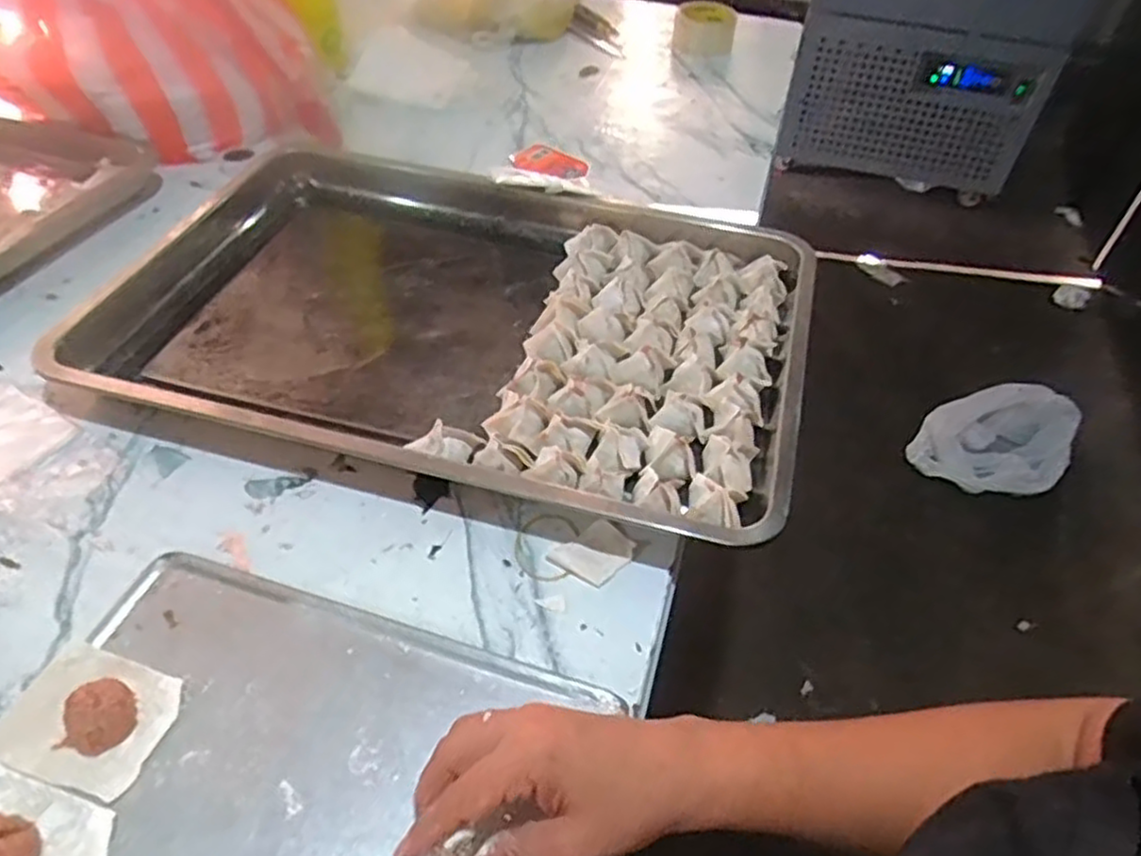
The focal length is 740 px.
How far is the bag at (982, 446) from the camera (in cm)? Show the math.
Edges: (905, 448), (1071, 456)
Physical size ≈ 33.3 cm
Apparent size = sqrt((1071 - 905)^2 + (456 - 448)^2) = 166 px
Distance = focal length * physical size / apparent size = 740 * 33.3 / 166 = 148.4 cm
